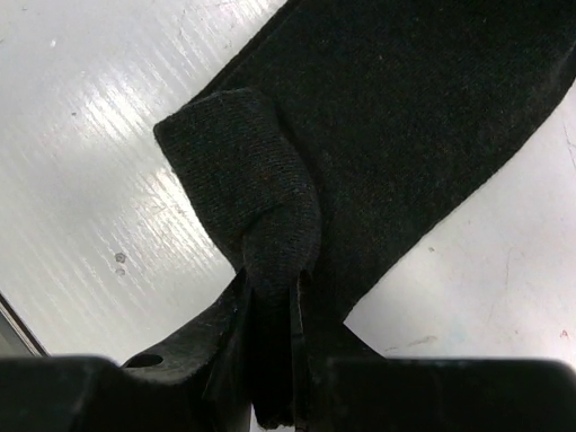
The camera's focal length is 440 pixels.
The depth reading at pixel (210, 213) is 5.6 inches.
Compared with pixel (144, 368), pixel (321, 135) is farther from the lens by 3.2 inches.
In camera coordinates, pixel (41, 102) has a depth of 6.4 inches.
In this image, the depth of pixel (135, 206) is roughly 6.4 inches.
